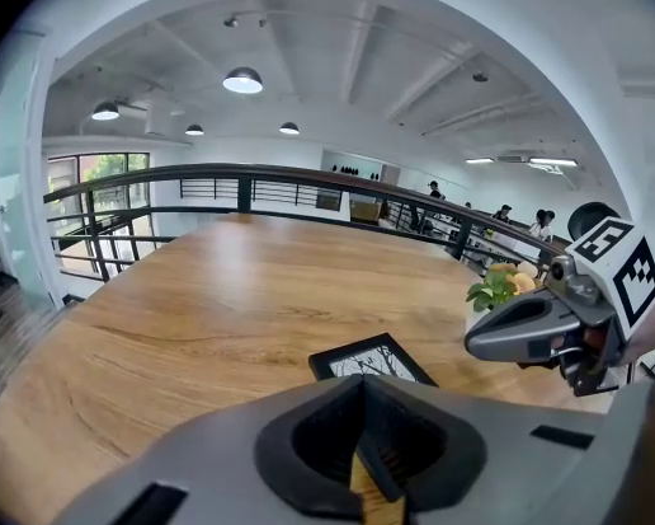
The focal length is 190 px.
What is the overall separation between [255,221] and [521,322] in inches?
31.03

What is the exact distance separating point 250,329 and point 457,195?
7110mm

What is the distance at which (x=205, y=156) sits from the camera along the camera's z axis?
16.534ft

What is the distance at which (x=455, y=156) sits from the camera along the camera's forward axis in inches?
193.99

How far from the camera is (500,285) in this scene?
20.3 centimetres

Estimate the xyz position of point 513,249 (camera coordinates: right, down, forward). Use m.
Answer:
(2.267, -0.220, 1.717)

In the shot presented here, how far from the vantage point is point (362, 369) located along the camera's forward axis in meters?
0.185

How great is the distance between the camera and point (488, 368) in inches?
7.57

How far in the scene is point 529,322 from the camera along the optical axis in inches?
4.18

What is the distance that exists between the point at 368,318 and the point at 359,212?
5.794 meters

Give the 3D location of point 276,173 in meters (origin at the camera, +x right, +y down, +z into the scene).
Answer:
(-0.244, -0.413, 0.865)

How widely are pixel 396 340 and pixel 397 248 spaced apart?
19.67 inches

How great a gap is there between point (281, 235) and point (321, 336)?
0.430 meters

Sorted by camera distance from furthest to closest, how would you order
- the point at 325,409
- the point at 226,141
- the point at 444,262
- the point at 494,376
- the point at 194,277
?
the point at 226,141
the point at 444,262
the point at 194,277
the point at 494,376
the point at 325,409

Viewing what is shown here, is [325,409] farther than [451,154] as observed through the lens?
No

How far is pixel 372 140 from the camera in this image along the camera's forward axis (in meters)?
4.945

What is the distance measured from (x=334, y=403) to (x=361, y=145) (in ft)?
20.062

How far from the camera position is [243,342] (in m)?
0.211

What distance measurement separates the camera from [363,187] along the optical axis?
2.900ft

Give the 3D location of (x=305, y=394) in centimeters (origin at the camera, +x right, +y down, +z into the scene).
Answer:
(-1.2, 6.0, 7.7)

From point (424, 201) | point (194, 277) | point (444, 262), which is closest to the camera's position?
point (194, 277)

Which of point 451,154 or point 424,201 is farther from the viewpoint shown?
point 451,154

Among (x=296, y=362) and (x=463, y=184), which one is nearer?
(x=296, y=362)
